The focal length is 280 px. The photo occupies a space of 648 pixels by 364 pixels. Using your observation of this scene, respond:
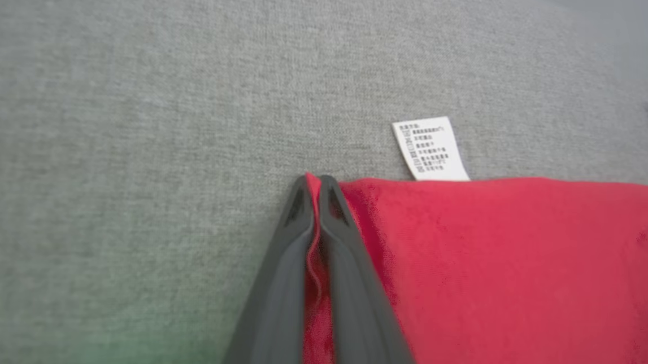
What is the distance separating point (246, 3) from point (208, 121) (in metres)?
0.054

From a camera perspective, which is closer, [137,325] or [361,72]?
[137,325]

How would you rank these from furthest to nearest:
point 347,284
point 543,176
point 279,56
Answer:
point 543,176 > point 279,56 > point 347,284

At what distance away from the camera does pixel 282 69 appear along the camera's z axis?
10.1cm

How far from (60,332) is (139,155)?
0.050m

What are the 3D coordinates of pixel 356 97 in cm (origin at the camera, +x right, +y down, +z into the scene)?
(1.3, -3.3, 10.7)

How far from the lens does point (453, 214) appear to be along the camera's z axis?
10.4 centimetres

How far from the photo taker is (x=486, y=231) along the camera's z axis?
106 millimetres

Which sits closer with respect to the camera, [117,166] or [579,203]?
[117,166]

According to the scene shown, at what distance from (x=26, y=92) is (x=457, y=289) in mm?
151

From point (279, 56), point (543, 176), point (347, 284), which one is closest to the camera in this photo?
point (347, 284)

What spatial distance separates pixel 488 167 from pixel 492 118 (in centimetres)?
2.5

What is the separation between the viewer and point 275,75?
10.0cm

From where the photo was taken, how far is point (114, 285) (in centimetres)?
7.5

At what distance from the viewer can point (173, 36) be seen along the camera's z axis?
0.308 ft

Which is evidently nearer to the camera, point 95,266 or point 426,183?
point 95,266

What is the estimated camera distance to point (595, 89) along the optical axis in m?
0.153

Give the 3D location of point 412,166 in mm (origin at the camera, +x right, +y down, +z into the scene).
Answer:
(33, -6, 105)

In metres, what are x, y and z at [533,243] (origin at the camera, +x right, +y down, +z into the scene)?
(0.083, 0.025, 0.110)

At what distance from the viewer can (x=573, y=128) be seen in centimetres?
13.7

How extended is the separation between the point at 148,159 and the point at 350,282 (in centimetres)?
6.9

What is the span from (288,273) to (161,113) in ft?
0.212

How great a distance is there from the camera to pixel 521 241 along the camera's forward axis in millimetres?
109
